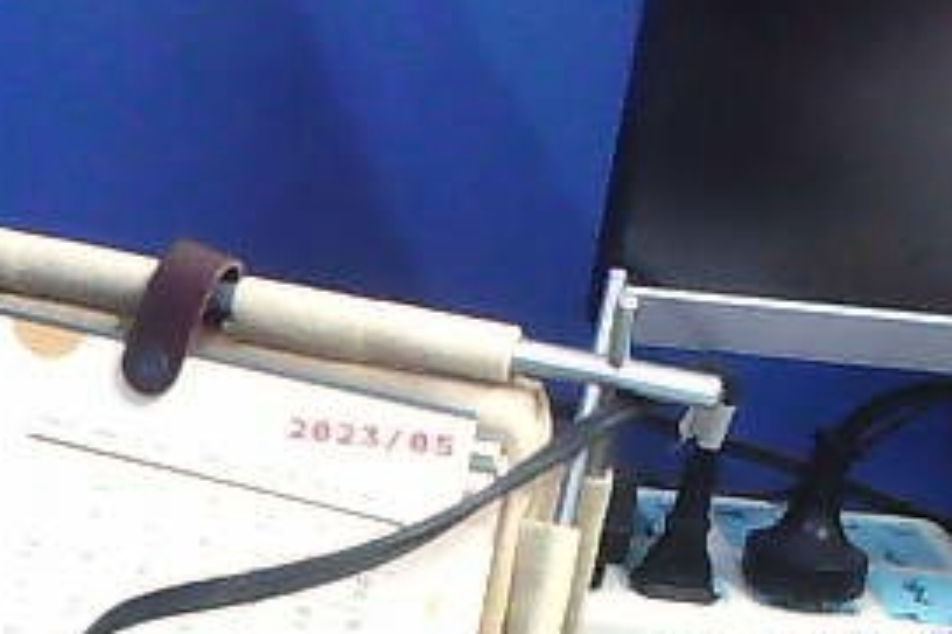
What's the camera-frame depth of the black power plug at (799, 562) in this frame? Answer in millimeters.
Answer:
roughly 500 mm
